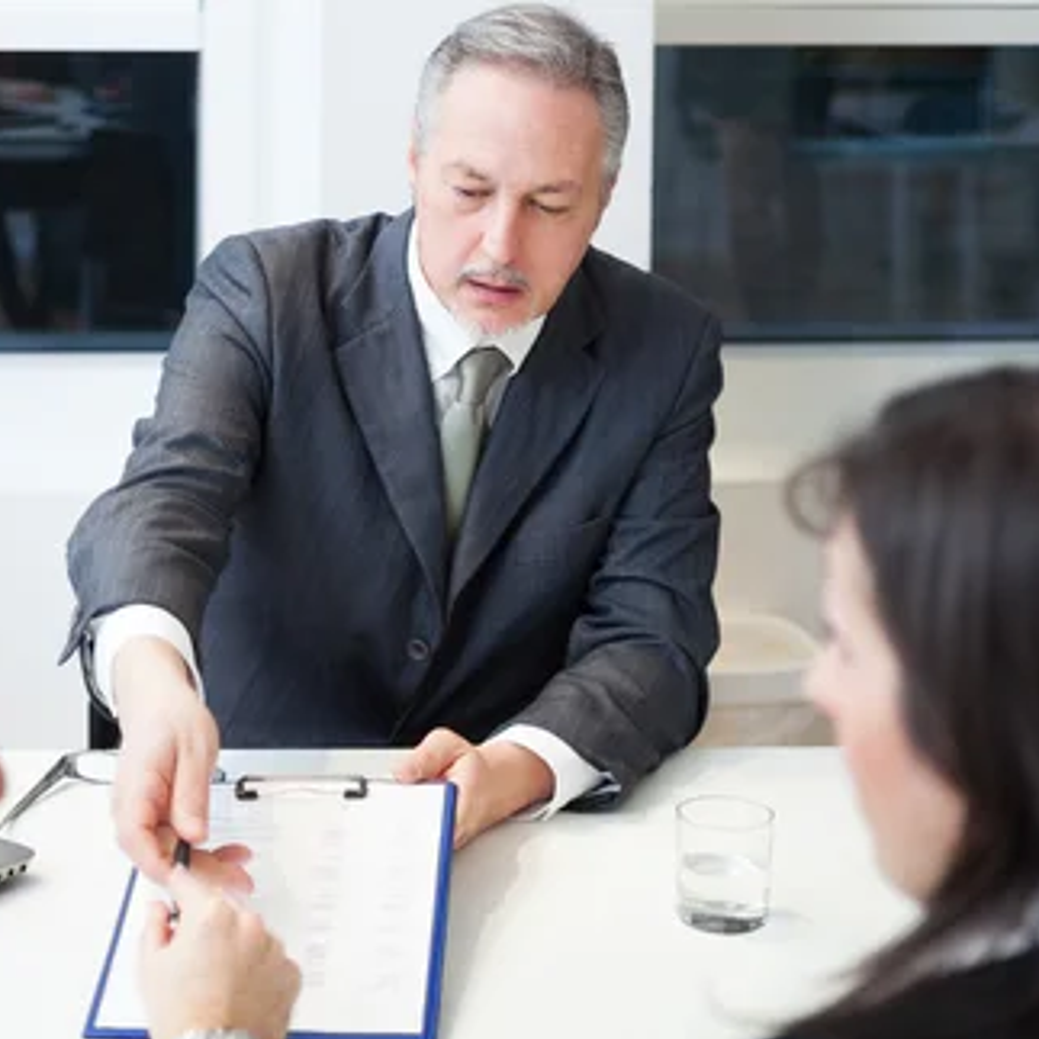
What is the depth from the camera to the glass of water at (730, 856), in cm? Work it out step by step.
Edges: (724, 795), (724, 934)
Physical size parallel to the image plane ≈ 11.4 cm
Size in the image = 934 - 795 = 139 px
Focal length ≈ 2140 px
Depth = focal length * physical size / size in the image = 2140 * 11.4 / 139 = 175.5 cm
